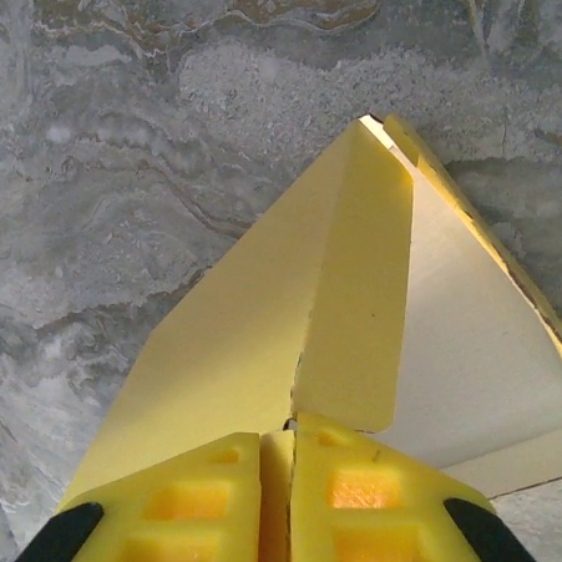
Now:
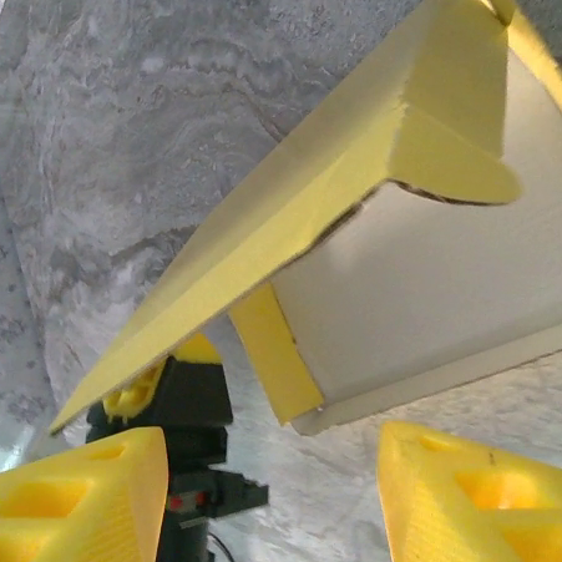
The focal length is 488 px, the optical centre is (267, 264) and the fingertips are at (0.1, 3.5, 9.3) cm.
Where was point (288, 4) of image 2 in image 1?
[199, 85]
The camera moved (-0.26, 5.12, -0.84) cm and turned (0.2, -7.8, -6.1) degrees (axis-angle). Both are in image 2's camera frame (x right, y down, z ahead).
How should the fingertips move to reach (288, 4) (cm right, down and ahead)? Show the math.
In image 1: (199, 85)
Lens distortion: small
Without the rotation = (199, 85) rotated by (-0.2, 7.8, 6.1) degrees = (285, 86)
Parallax in y = 86 − 4 = 82 px
Pixels from centre = 86 − 264 = -178 px
Depth = (focal length × move down − pixels from centre × move ahead) ÷ parallax = (488 × 5.12 − (-178) × (-0.84)) ÷ 82 = (2498.56 − 149.52) ÷ 82 = 2349.04 ÷ 82 = 28.6 cm
Right of the camera ≈ 1.3 cm
Down from the camera ≈ -15.4 cm
From the fingertips = (right, down, depth) − fingertips = (1.3, -15.4, 28.6) − (0.1, 3.5, 9.3) = (1.2, -18.9, 19.3) cm
Between the fingers? no
